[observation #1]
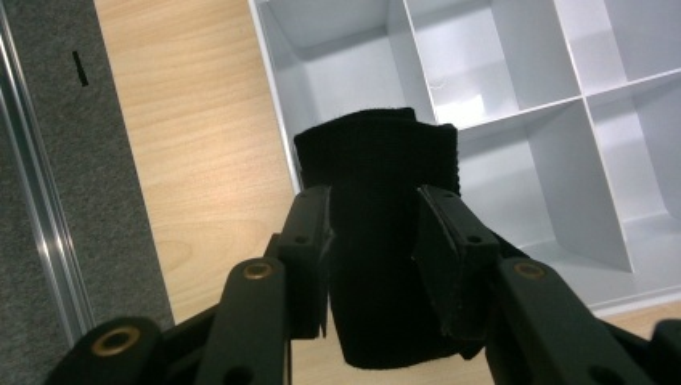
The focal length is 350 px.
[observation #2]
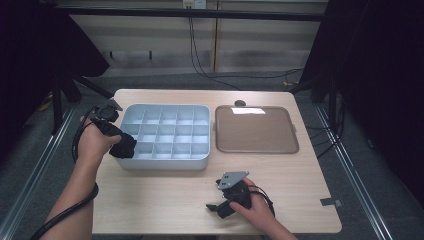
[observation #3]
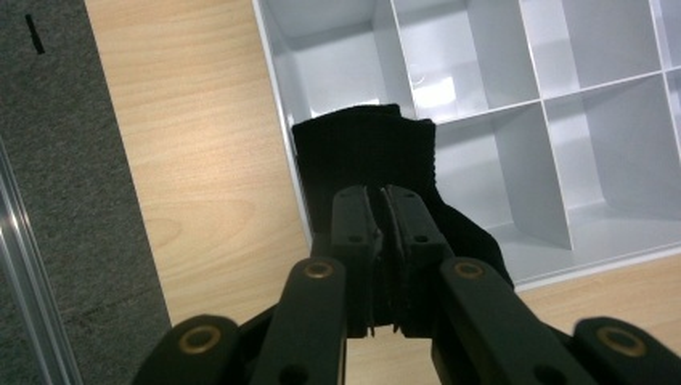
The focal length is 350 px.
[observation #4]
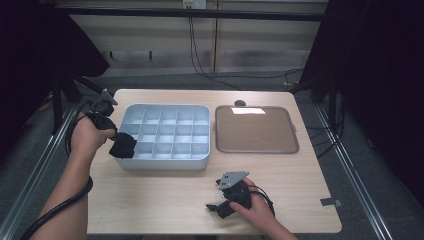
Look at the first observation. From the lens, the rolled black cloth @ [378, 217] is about 94 mm away.
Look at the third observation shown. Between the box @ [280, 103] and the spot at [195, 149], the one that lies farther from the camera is the spot at [195, 149].
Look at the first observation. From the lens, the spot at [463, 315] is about 74 mm away.
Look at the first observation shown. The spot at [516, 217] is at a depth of 198 mm.
